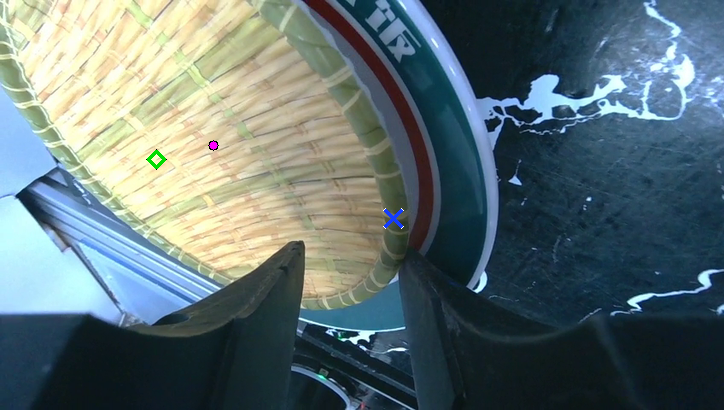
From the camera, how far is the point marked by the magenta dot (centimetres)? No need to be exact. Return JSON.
{"estimate_cm": 14}
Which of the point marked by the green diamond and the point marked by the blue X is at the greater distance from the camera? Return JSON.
{"estimate": "point marked by the green diamond"}
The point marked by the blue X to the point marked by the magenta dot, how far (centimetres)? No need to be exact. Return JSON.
{"estimate_cm": 7}
